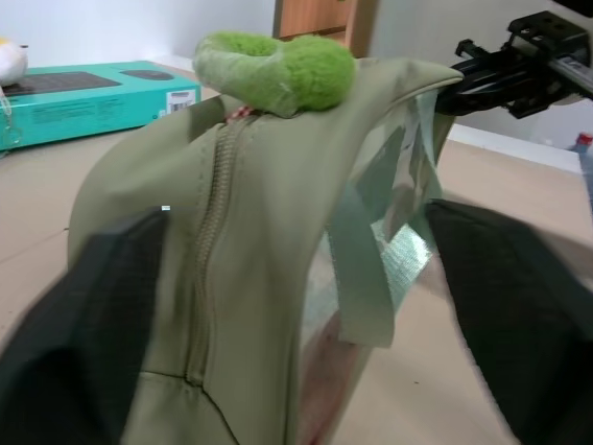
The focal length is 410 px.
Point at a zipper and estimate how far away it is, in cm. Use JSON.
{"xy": [228, 137], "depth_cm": 11.3}
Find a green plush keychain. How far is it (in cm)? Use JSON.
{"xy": [281, 78], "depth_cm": 11.6}
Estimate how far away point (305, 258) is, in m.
0.10
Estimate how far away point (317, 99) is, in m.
0.12
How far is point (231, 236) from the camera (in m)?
0.11
